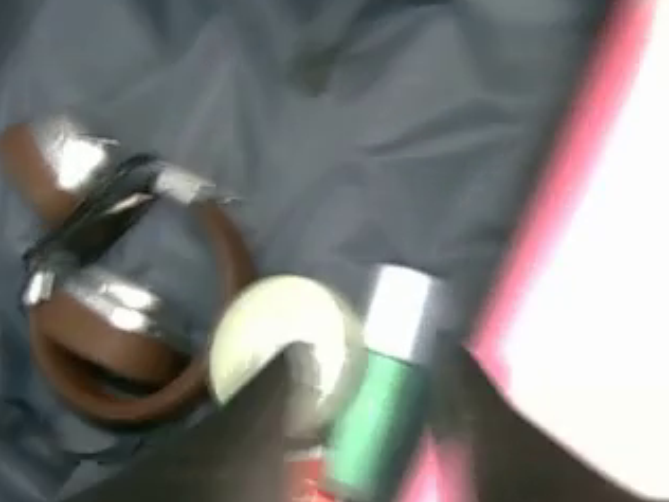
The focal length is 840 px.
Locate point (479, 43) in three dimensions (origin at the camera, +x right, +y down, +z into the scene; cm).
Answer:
(7.8, -11.0, 44.1)

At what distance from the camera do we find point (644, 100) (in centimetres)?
42.9

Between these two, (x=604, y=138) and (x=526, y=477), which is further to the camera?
(x=604, y=138)

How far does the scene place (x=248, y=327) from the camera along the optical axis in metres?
0.414

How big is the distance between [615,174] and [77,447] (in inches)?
12.66

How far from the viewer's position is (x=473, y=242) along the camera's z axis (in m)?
0.428

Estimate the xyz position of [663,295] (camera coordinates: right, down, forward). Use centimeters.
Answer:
(15.9, 2.2, 39.1)

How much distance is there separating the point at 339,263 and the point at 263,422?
0.341 m

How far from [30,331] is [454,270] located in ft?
0.761

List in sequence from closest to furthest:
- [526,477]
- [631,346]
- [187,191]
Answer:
[526,477]
[631,346]
[187,191]

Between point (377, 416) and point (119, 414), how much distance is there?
0.448 feet

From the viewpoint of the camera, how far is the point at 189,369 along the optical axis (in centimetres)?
44.2

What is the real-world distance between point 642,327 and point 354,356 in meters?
0.139

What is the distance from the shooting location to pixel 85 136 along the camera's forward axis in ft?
1.559

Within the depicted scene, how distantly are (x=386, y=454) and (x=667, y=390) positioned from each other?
13.8 centimetres

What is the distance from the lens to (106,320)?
1.455 feet

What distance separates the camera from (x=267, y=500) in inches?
3.82

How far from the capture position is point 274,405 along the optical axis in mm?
111

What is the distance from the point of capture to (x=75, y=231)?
47.3 centimetres

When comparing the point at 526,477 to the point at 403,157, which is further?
the point at 403,157

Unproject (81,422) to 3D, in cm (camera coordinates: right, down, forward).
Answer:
(-13.6, 9.3, 46.7)

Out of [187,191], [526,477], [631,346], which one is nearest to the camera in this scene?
[526,477]
